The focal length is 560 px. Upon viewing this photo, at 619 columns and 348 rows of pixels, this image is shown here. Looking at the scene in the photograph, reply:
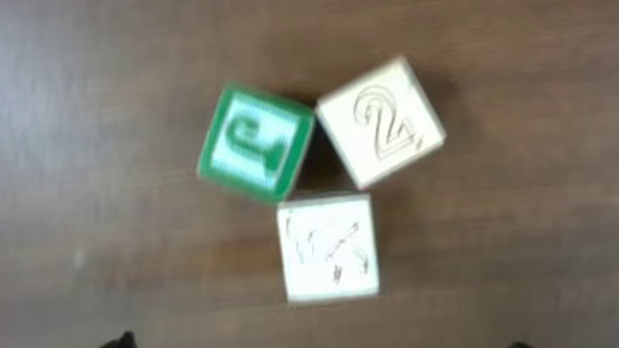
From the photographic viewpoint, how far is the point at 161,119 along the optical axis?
20.8 cm

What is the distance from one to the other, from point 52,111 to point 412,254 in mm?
144

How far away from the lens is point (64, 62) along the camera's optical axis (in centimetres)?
20.9

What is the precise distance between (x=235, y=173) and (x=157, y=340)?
82 millimetres

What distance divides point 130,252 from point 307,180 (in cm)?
7.3

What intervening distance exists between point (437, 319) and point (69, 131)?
6.04 inches

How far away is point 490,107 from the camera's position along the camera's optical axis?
198mm

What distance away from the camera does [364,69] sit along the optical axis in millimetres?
200

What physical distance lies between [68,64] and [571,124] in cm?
18.5

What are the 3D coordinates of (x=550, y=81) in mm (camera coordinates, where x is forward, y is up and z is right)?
(195, 33, 86)

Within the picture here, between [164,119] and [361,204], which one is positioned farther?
[164,119]

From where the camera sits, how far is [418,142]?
172mm

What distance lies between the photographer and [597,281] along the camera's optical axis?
200 millimetres

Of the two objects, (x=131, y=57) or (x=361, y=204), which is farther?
(x=131, y=57)

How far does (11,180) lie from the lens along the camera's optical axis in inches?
8.44

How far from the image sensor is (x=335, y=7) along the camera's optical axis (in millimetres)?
199

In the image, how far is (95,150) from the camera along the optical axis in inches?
8.29

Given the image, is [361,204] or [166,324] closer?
[361,204]

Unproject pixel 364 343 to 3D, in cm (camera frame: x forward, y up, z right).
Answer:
(20.8, -6.3, 2.1)

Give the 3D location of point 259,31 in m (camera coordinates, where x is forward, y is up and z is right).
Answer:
(0.202, 0.052, -0.018)

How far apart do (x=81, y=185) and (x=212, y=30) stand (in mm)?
77
